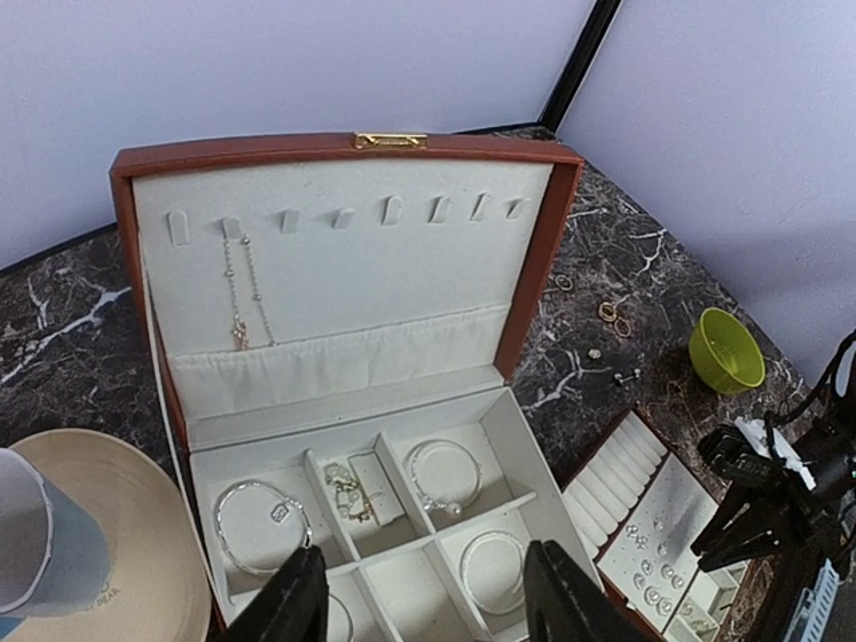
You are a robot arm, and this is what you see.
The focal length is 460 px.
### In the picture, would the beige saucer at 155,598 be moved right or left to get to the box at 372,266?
right

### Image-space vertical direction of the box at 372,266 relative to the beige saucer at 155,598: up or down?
up

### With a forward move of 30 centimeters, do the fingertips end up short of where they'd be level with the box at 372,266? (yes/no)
no

